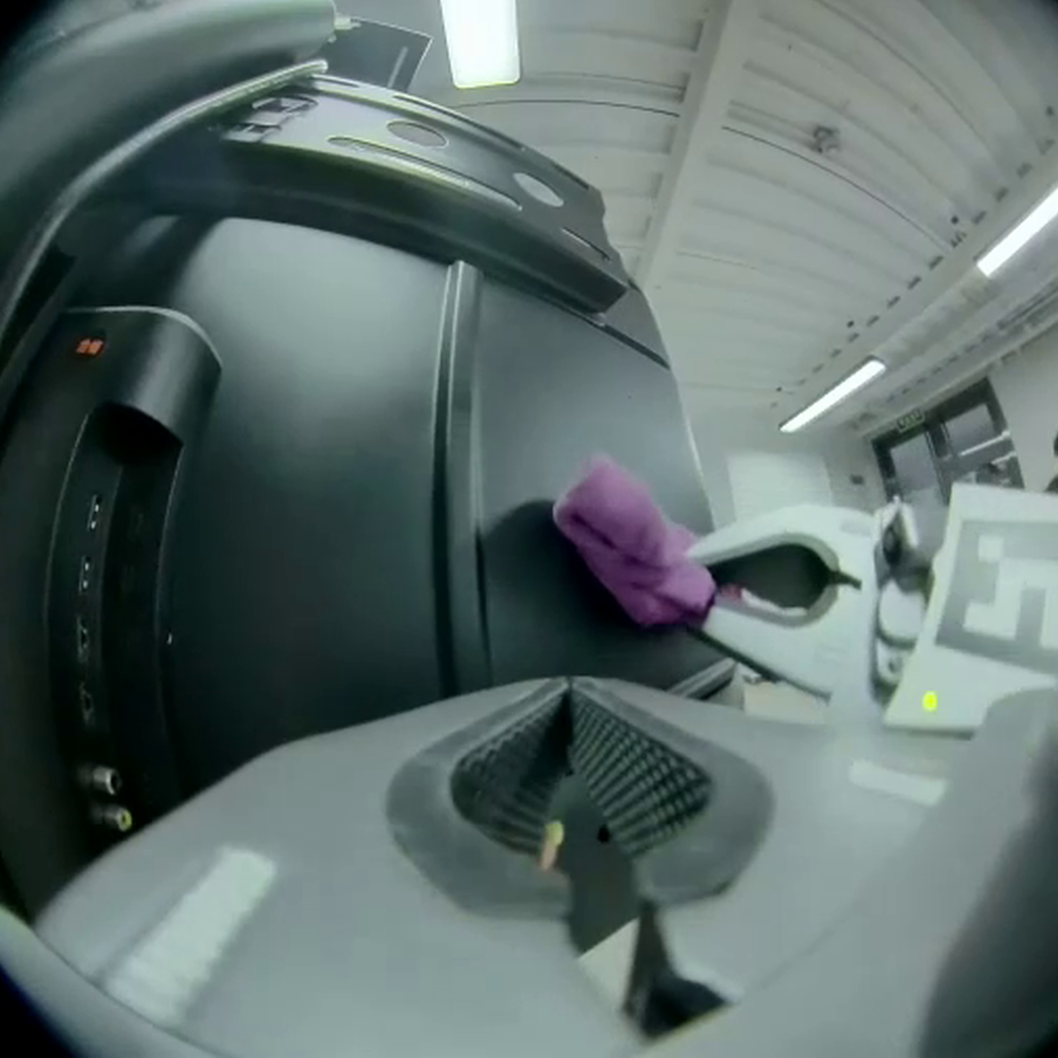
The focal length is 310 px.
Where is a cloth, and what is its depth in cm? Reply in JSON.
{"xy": [629, 541], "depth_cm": 14.7}
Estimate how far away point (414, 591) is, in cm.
12.7
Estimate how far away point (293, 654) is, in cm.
9.2
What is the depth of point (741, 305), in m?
1.723
